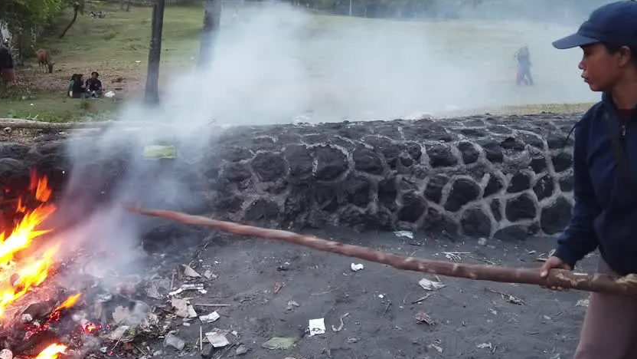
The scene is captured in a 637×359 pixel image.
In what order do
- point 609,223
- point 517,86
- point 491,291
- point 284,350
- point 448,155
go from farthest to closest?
point 517,86 → point 448,155 → point 491,291 → point 284,350 → point 609,223

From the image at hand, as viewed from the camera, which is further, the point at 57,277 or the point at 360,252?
the point at 57,277

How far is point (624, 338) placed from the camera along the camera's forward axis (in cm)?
251

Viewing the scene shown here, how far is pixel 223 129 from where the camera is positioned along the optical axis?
19.4 ft

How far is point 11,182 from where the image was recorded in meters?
4.79

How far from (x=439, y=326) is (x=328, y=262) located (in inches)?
42.4

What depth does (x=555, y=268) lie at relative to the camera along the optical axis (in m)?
2.65

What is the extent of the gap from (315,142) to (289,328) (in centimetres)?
201

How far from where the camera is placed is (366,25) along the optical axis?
2610cm

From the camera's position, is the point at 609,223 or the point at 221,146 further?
the point at 221,146

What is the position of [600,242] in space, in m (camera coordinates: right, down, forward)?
(1.16, 0.26, 2.50)

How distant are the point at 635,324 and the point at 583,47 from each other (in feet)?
3.76

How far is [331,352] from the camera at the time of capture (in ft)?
12.6

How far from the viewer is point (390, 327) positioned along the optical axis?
4.10 m

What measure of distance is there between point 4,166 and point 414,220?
356cm

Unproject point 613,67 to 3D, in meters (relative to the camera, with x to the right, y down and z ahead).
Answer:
(1.06, -0.40, 2.21)

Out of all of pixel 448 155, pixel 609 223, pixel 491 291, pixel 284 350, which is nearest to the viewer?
pixel 609 223

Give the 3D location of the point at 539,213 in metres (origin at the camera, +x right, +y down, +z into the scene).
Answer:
(2.18, 0.34, 6.01)

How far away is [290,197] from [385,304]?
4.70ft

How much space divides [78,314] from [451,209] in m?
3.41

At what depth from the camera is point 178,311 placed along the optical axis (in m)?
4.23

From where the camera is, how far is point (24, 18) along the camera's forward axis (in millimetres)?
21699

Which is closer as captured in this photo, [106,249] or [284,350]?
[284,350]
